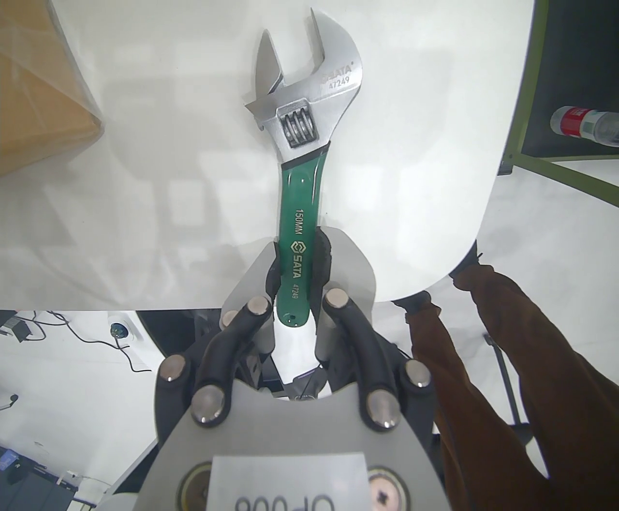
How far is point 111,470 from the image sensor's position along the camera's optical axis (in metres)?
2.01

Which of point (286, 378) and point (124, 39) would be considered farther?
point (286, 378)

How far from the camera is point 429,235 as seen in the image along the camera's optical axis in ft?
0.38

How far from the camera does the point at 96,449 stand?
6.130 ft

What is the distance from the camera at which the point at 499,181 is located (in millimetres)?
676

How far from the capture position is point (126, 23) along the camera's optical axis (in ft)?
0.26

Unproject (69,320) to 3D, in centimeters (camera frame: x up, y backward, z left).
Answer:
(-38.9, -115.8, 120.5)

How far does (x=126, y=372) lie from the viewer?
1368 mm

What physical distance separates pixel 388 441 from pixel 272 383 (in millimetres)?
709

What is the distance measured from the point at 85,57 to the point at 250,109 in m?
0.07

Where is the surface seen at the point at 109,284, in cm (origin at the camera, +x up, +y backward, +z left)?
(-2.5, -15.3, 12.8)

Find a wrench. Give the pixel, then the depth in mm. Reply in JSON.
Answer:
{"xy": [302, 121], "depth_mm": 88}

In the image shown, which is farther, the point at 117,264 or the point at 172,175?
the point at 117,264

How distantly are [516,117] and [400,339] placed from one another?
0.93 m

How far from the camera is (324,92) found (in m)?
0.08

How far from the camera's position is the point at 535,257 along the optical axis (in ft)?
2.64

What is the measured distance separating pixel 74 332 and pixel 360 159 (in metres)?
1.75

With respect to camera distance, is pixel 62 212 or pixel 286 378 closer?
pixel 62 212
